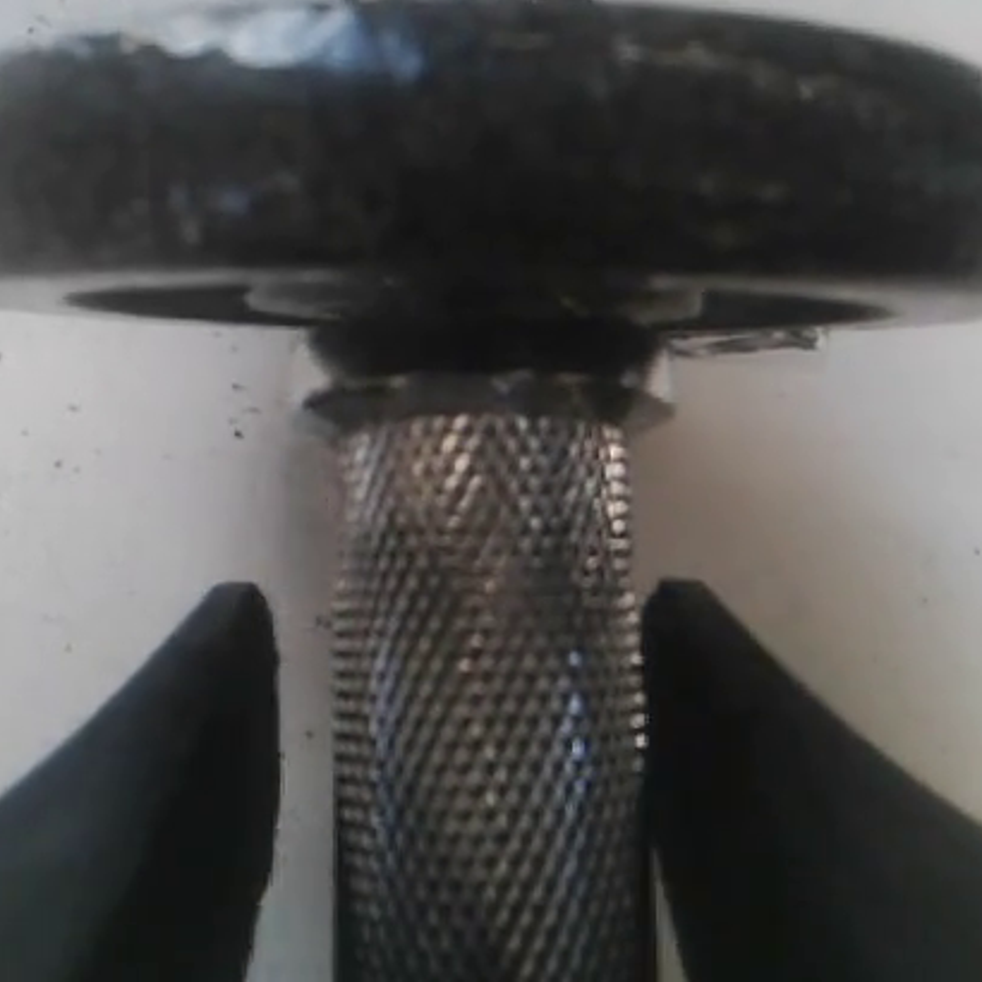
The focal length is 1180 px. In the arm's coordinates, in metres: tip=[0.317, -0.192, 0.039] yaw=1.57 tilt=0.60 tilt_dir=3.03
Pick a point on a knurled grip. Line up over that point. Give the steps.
Knurled grip: pixel (489, 647)
Spot straight below the gripper: (455, 668)
Offset right in the picture ~ -0.002 m
Offset up in the picture ~ 0.003 m
Picture right, in the arm's axes = (cos(yaw), sin(yaw)) = (cos(1.57), sin(1.57)) = (0.001, 1.000)
Picture up, in the arm's axes = (-sin(yaw), cos(yaw)) = (-1.000, 0.001)
Move = offset right * picture right + offset up * picture up = -0.002 * (0.001, 1.000) + 0.003 * (-1.000, 0.001) = (-0.003, -0.002) m
New position = tip + move = (0.317, -0.192) + (-0.003, -0.002) = (0.314, -0.194) m
Distance to move = sqrt((-0.003)**2 + (-0.002)**2) = 0.004 m
Lined up before the move (within 0.02 m)? 0.004 < 0.02, so yes
